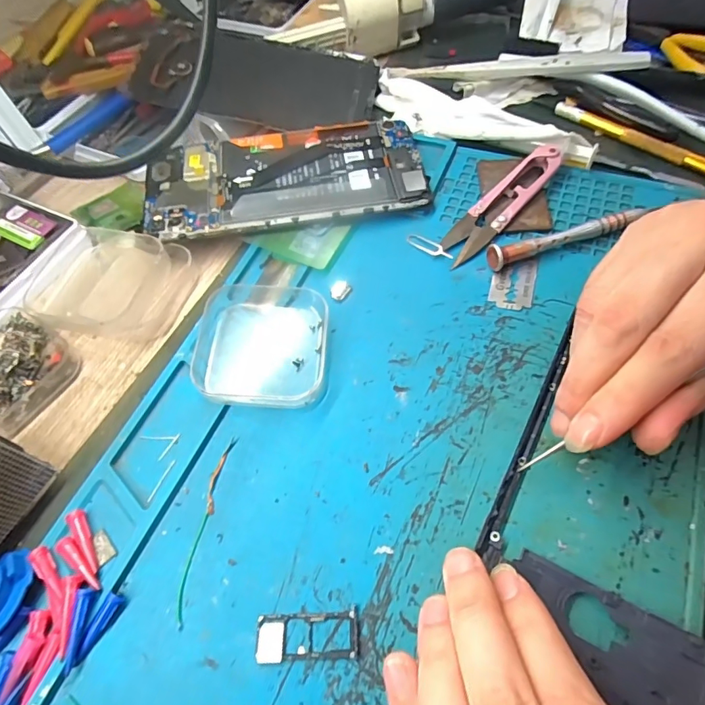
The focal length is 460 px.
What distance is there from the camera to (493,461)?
200mm

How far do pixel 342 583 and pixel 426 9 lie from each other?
0.397m

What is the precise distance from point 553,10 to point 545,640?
41.7cm

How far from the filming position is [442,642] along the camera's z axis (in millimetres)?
152

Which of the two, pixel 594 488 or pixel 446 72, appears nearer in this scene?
pixel 594 488

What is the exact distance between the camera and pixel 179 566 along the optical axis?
188 mm

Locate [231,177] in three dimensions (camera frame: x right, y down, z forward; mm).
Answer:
(-74, -108, 281)

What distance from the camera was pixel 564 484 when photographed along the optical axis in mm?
193

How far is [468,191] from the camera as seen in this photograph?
285mm

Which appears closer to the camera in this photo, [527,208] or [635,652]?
[635,652]

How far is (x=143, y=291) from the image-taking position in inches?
10.66

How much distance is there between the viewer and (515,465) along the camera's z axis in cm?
19.5

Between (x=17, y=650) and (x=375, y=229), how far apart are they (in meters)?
0.251

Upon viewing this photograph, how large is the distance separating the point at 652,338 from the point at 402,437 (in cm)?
10.6

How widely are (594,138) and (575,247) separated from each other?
0.105m

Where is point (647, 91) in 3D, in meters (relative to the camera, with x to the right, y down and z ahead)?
(0.193, -0.171, 0.298)

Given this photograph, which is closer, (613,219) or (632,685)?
(632,685)

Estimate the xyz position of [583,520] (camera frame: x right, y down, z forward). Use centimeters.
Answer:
(9.4, 6.8, 18.5)

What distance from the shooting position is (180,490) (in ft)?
0.673

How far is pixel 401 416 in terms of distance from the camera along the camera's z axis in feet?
0.702

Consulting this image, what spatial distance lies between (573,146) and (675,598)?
0.242 metres

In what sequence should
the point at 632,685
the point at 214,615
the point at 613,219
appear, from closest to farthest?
the point at 632,685
the point at 214,615
the point at 613,219

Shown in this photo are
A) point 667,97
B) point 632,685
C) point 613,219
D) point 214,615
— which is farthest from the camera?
point 667,97
